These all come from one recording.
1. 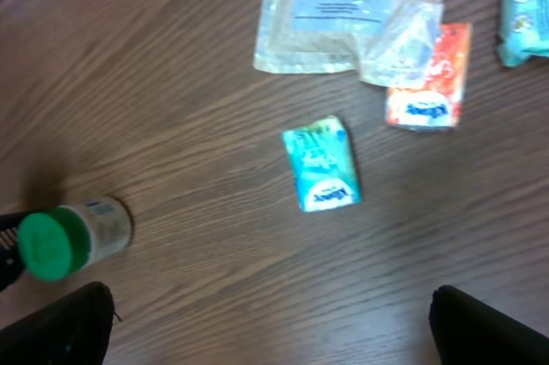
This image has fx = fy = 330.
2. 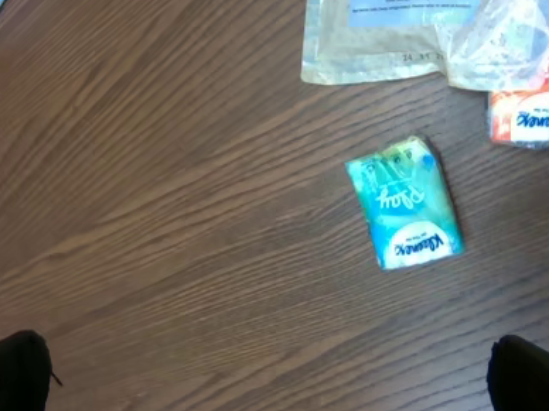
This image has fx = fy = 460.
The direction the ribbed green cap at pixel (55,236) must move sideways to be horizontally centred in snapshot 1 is right.
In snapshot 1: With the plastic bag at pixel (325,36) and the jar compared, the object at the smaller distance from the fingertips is the plastic bag.
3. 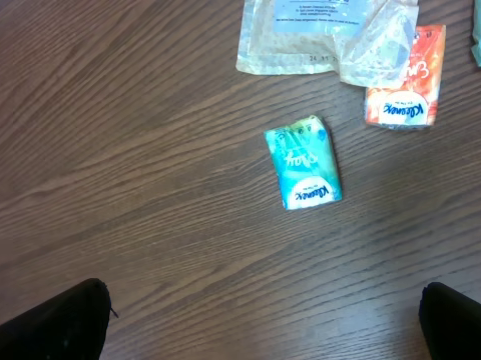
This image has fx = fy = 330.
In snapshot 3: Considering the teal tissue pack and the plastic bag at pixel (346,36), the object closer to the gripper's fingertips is the teal tissue pack.
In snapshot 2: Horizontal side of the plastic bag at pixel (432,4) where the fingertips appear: left
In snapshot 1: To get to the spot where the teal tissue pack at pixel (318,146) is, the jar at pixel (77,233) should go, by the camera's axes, 8.8in to the right, 3.1in up and 1.8in back.
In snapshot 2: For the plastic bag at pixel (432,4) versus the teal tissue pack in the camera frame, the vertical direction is up.
